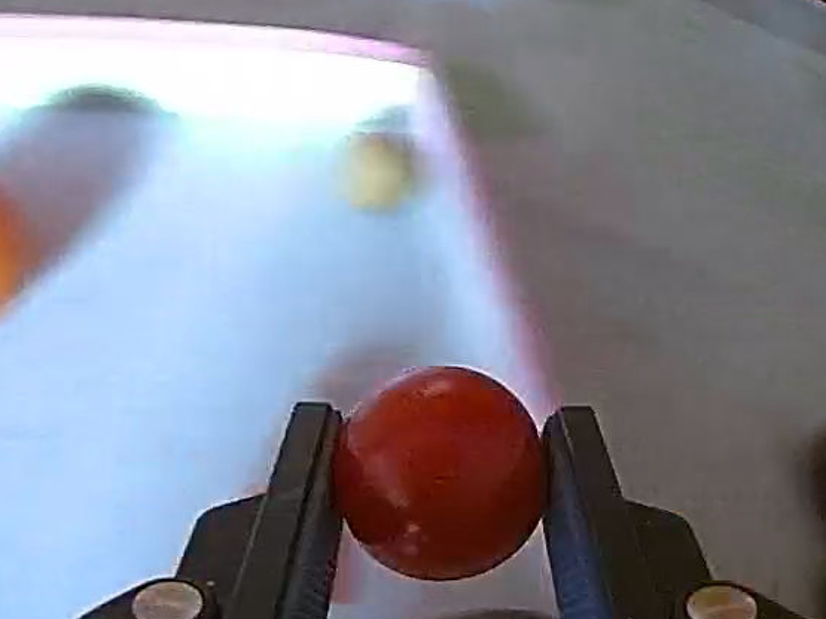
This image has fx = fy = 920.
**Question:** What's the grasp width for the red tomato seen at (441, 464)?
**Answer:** 27 mm

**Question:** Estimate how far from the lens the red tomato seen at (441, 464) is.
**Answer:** 108 mm

